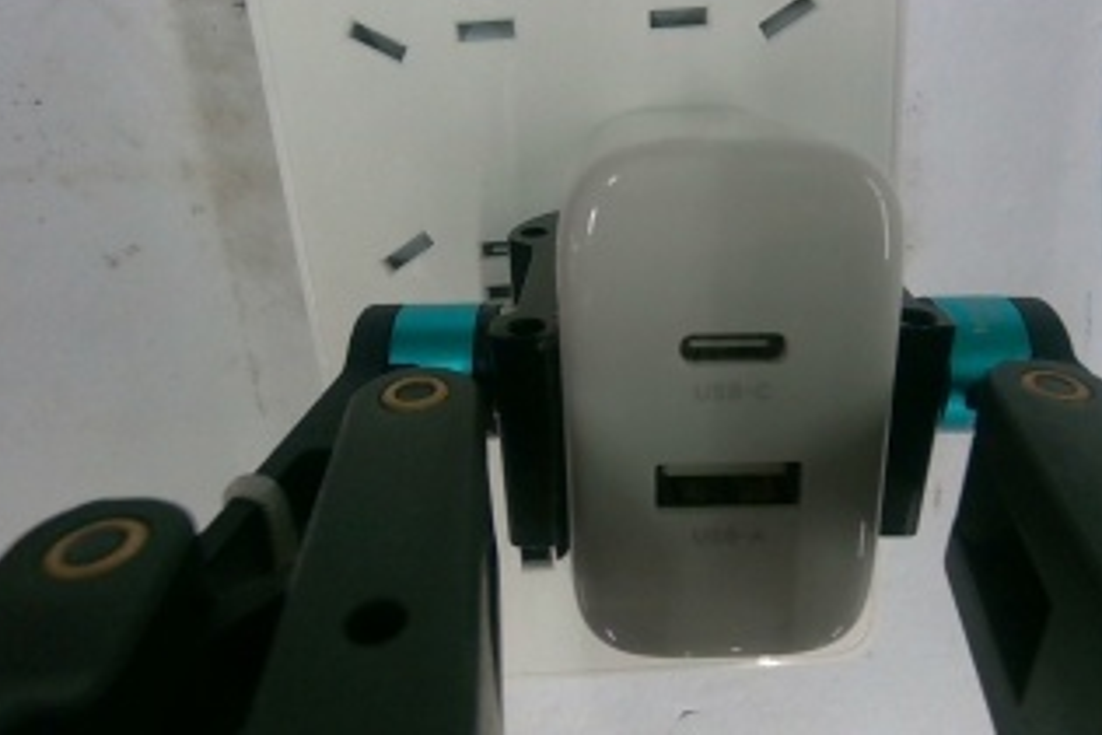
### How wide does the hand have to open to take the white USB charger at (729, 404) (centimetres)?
3 centimetres, roughly.

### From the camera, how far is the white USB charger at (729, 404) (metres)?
Depth: 0.07 metres.

